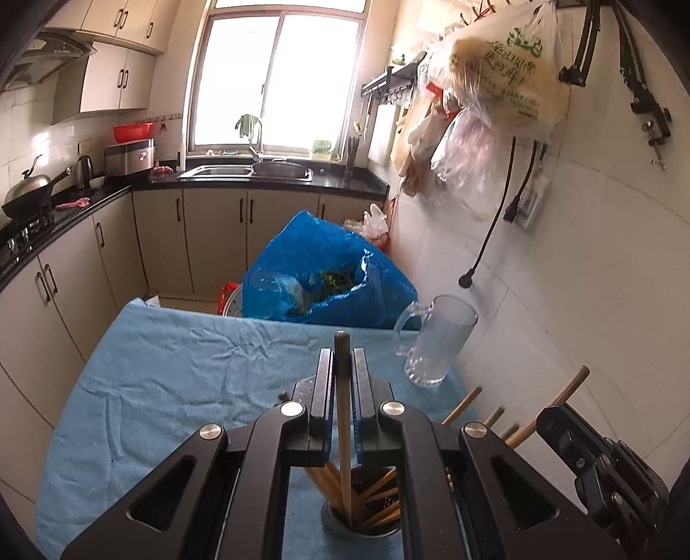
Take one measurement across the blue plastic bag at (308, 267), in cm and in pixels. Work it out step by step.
True span ≈ 42.3 cm
Opposite edges: (253, 263), (406, 276)
Span in the image = √((406 − 253)² + (276 − 263)²) = 154 px
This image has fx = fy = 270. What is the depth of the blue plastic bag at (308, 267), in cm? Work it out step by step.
Distance from the camera = focal length × true span ÷ span in the image = 270 × 42.3 ÷ 154 = 74.2 cm
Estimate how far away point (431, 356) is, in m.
0.410
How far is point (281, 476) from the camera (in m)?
0.057
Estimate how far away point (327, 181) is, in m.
1.379
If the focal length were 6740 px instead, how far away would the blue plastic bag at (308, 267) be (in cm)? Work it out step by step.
Distance from the camera = focal length × true span ÷ span in the image = 6740 × 42.3 ÷ 154 = 1851.3 cm
